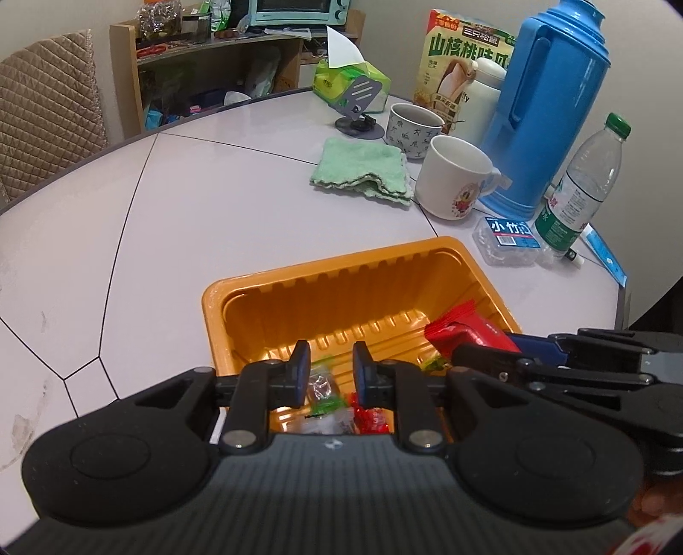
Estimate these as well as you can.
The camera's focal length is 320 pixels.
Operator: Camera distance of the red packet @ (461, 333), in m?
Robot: 0.172 m
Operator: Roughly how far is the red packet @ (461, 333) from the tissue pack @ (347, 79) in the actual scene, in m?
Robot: 0.507 m
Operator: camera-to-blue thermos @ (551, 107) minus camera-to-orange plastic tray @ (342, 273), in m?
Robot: 0.065 m
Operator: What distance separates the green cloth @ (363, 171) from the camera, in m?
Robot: 0.384 m
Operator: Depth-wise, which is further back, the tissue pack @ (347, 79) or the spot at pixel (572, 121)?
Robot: The tissue pack @ (347, 79)
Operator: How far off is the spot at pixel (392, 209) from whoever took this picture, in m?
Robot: 0.387 m
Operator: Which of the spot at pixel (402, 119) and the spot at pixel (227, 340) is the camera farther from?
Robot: The spot at pixel (402, 119)
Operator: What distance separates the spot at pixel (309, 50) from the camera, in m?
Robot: 1.014 m
